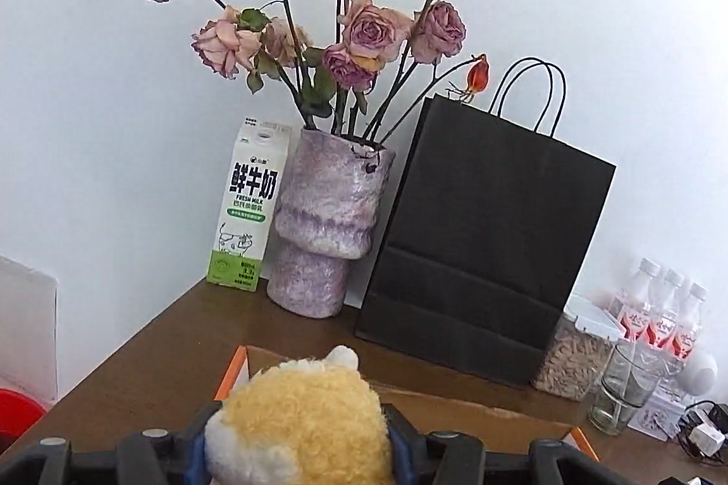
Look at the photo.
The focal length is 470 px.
Suppose the translucent white bottle near x=680, y=346 was accidentally set down in the yellow-and-white plush toy's spot. To return it, should it go left or right in this view?
=> Right.
Moving the black paper bag near x=497, y=205 which way, left or right, would make it more off-centre in the picture?
=> Right.
Suppose scene points in front of the lens get negative z values. Which object's z is the minimum of the two, the yellow-and-white plush toy or the translucent white bottle near x=680, y=346?
=> The translucent white bottle.
Should a centred tool travel away from or towards the left side of the frame to grab the translucent white bottle near x=680, y=346?
=> Away from.
